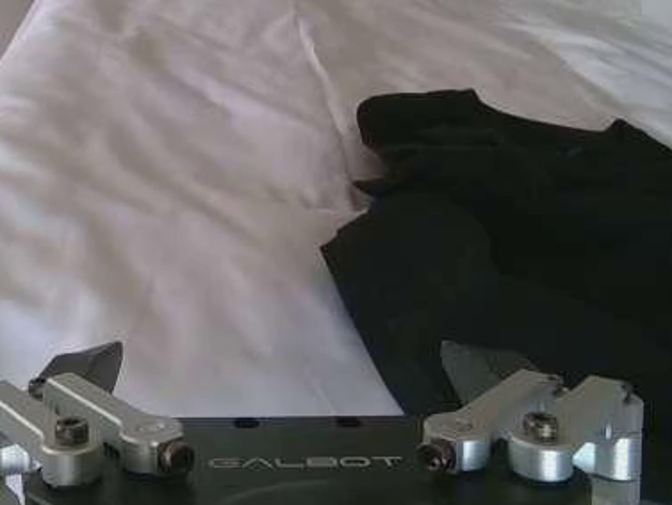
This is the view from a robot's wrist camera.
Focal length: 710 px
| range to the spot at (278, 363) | 34 cm. |
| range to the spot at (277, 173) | 50 cm. |
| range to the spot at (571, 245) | 43 cm. |
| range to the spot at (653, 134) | 78 cm. |
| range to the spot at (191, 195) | 45 cm. |
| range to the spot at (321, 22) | 83 cm. |
